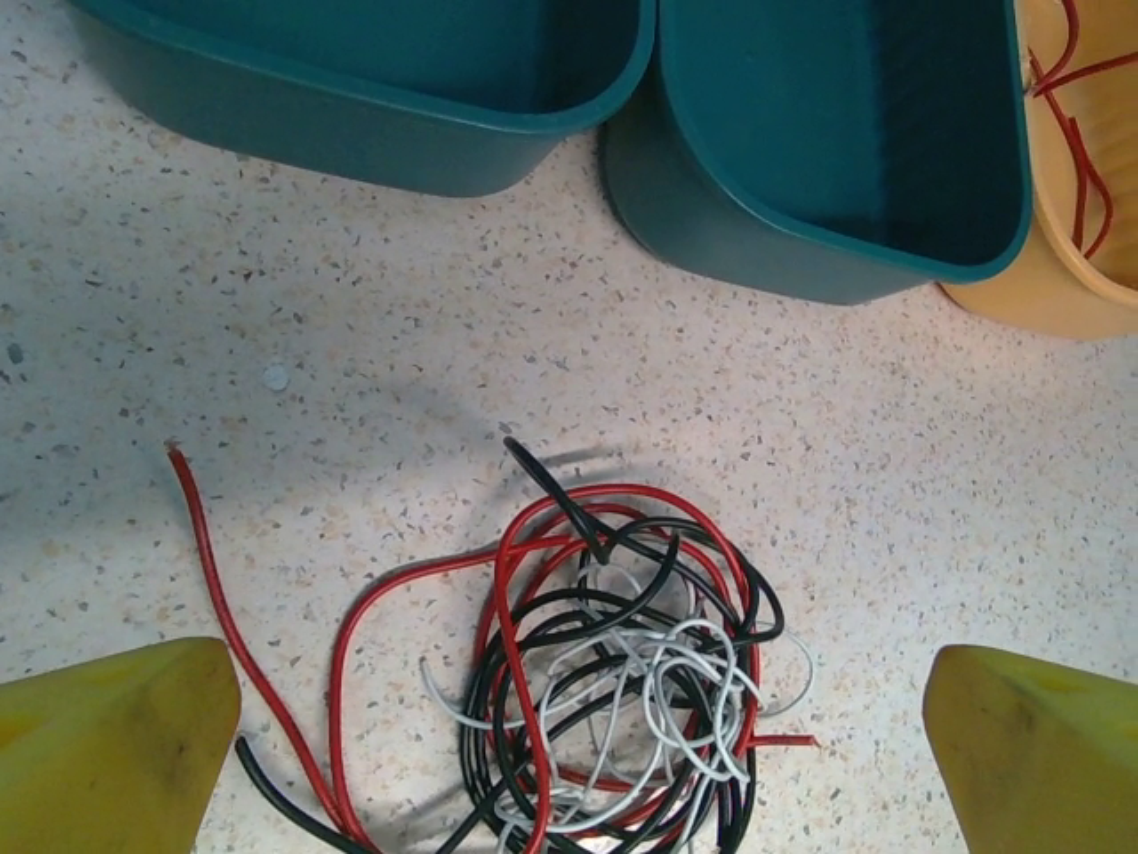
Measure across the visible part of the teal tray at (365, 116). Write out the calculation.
Real size ~ 13.8 cm
Opposite edges: (123, 97), (628, 97)
Size in pixels = 628 - 123 = 505 px
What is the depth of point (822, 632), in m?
0.268
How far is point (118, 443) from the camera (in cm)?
18.6
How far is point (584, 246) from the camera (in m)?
0.255
